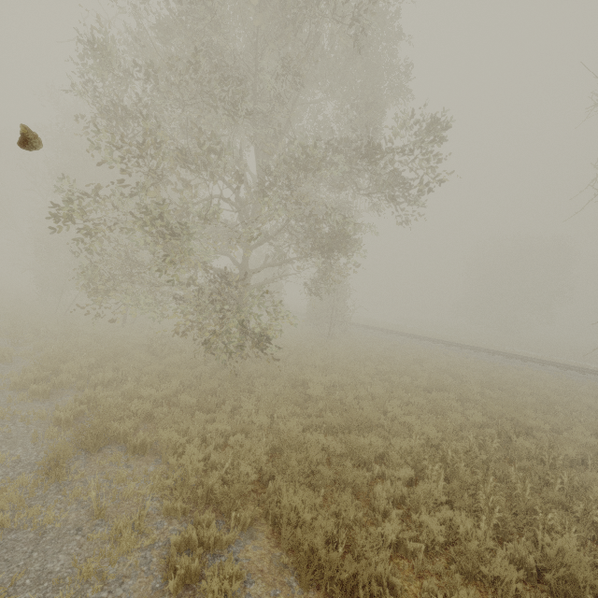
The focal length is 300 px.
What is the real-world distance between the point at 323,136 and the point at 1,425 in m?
15.5

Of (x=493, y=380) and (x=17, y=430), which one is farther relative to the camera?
(x=493, y=380)

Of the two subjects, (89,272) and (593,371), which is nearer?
(89,272)

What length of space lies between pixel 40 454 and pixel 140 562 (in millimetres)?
3304

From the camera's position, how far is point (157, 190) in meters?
7.92

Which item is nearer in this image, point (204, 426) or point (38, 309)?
point (204, 426)

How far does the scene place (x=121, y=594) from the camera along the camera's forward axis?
3.34m

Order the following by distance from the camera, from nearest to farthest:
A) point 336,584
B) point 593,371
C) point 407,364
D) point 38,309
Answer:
point 336,584, point 407,364, point 38,309, point 593,371

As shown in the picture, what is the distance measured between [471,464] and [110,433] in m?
7.56

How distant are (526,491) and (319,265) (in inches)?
343

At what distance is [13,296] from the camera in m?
22.0

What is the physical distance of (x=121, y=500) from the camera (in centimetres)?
468

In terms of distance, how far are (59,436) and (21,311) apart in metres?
16.1

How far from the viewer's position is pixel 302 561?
379cm

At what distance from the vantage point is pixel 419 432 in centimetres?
786

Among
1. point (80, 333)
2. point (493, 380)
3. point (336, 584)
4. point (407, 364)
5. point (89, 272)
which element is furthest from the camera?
point (407, 364)

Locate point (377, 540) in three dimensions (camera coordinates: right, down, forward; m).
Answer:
(1.19, 3.64, 4.51)

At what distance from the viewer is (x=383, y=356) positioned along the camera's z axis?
17.0m

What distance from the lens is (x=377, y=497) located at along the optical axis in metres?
5.46

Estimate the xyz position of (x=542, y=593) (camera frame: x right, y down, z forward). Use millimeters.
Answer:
(3317, 4017, 4074)

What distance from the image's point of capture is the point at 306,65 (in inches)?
334

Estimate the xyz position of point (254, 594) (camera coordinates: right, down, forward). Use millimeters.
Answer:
(-525, 3500, 3539)
